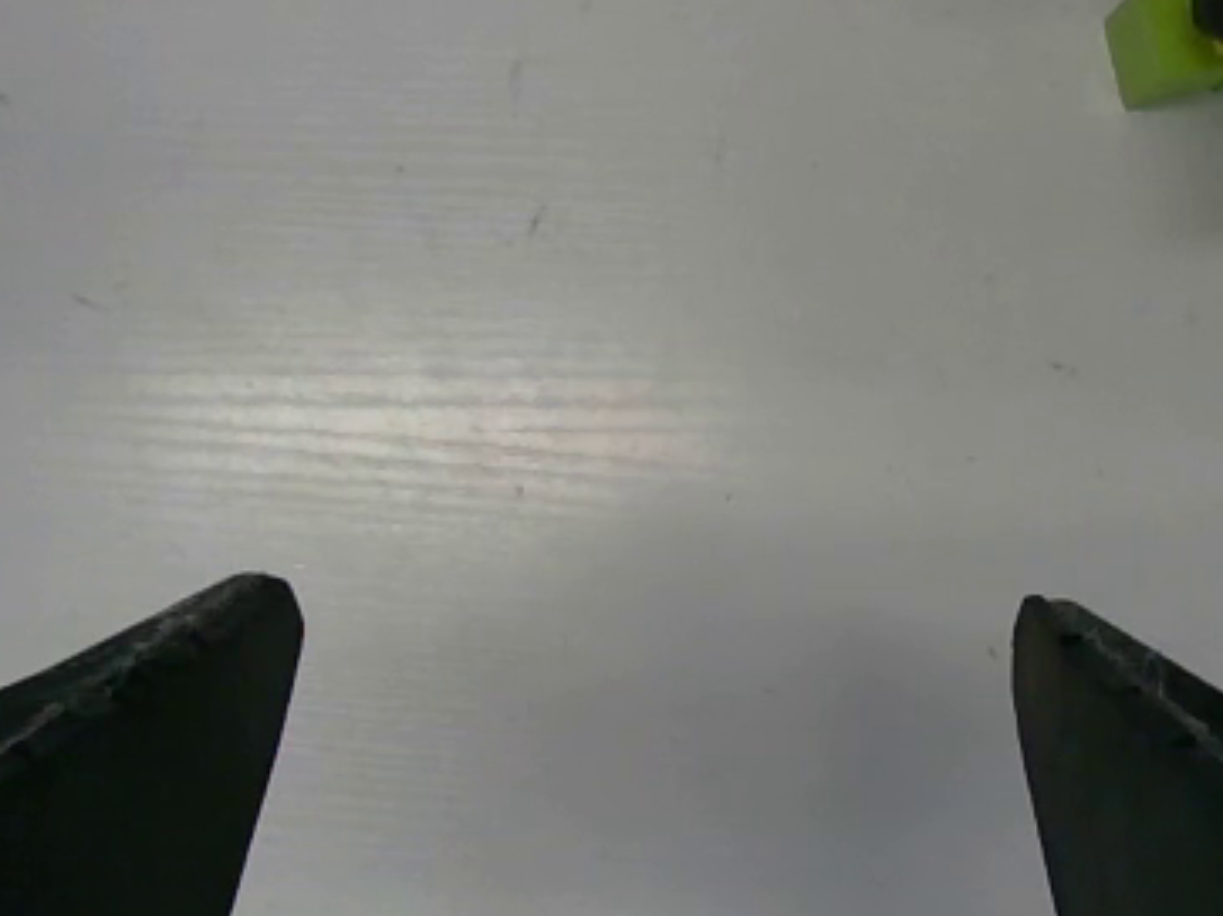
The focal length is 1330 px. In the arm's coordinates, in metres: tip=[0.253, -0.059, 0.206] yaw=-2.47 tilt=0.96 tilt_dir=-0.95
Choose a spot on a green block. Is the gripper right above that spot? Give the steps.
Green block: pixel (1167, 59)
Where the gripper would land: (625, 592)
Offset right in the picture ≈ 0.133 m
Offset up in the picture ≈ 0.132 m
Picture right, in the arm's axes = (cos(yaw), sin(yaw)) = (cos(-2.47), sin(-2.47)) = (-0.783, -0.622)
Picture up, in the arm's axes = (-sin(yaw), cos(yaw)) = (0.622, -0.783)
Move = offset right · picture right + offset up · picture up = 0.133 · (-0.783, -0.622) + 0.132 · (0.622, -0.783) = (-0.022, -0.186) m
New position = tip + move = (0.253, -0.059) + (-0.022, -0.186) = (0.231, -0.245) m
Length of the move = √((-0.022)² + (-0.186)²) = 0.187 m
Lined up (within 0.02 m)? 0.187 ≥ 0.02, so no
